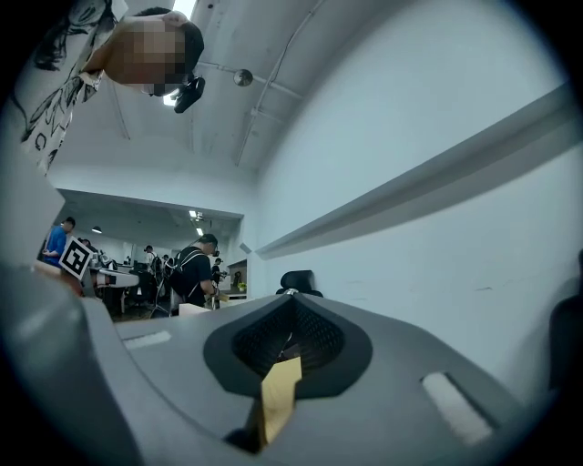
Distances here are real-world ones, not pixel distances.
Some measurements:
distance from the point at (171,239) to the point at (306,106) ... 6.53 m
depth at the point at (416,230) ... 0.49 m
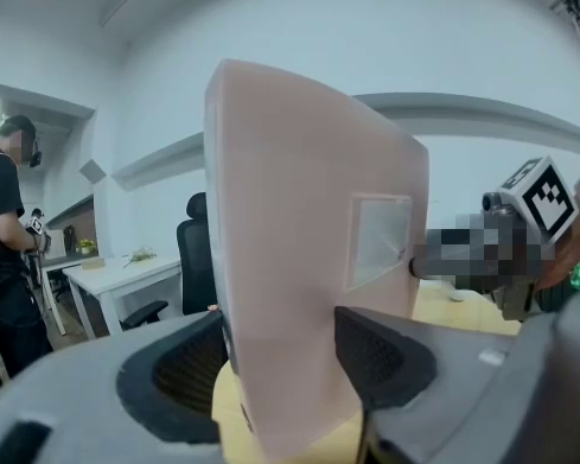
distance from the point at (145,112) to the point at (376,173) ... 1.64 m
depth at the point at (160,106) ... 0.89 m
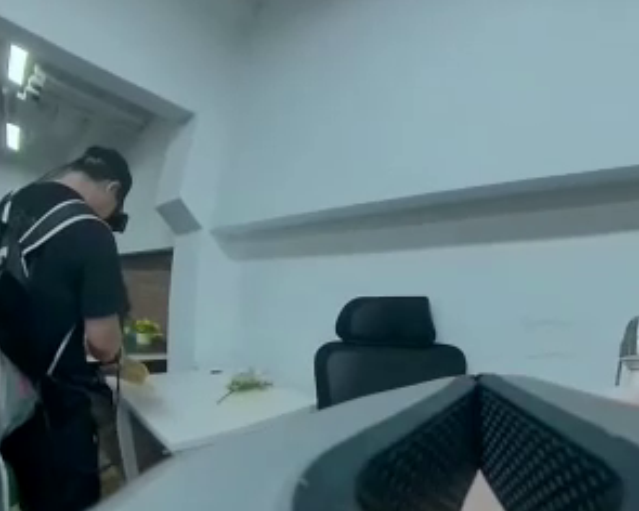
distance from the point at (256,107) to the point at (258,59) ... 0.40 m
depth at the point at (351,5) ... 1.42 m
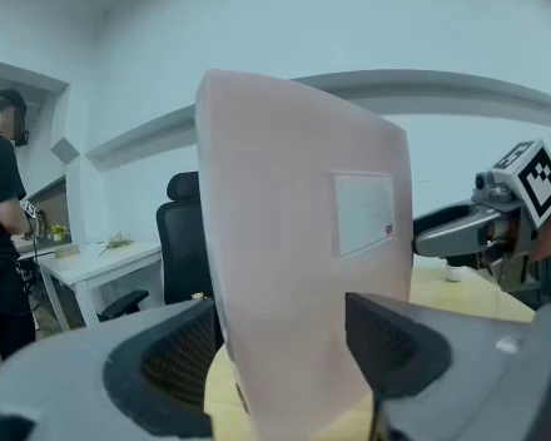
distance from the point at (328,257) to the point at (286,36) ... 1.03 m
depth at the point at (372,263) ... 0.12 m
